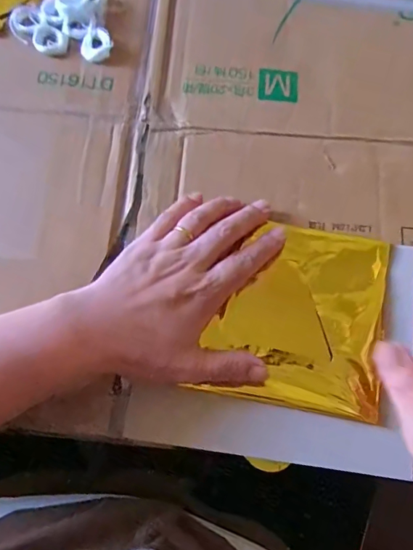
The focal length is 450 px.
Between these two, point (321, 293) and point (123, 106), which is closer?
point (321, 293)

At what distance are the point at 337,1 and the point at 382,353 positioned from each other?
0.356 metres

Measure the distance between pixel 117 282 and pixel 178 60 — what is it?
0.225 m

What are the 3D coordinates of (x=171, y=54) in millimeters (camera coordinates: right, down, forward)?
(-30, -193, 403)

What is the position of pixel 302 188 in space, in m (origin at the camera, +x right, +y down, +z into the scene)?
(0.076, -0.068, 0.356)

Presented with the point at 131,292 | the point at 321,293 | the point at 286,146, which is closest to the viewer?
the point at 131,292

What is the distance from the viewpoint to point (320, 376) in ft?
1.002

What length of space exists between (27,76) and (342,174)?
277 mm

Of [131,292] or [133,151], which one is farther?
[133,151]

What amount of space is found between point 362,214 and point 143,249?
173mm

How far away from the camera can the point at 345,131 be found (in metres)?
0.372

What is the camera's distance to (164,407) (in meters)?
0.309

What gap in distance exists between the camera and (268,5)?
0.426 metres

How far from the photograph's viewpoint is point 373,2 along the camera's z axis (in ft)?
1.420

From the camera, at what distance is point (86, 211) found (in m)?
0.350

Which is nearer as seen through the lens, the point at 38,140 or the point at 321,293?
the point at 321,293

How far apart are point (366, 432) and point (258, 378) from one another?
79 mm

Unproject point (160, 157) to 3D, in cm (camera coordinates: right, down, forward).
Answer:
(-3.7, -9.4, 36.7)

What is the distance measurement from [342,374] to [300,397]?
0.033 meters

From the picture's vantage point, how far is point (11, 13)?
407mm

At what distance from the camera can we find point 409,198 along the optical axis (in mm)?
352

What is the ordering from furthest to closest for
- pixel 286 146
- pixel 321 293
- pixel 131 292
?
1. pixel 286 146
2. pixel 321 293
3. pixel 131 292

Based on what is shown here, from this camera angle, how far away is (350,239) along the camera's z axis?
0.340m
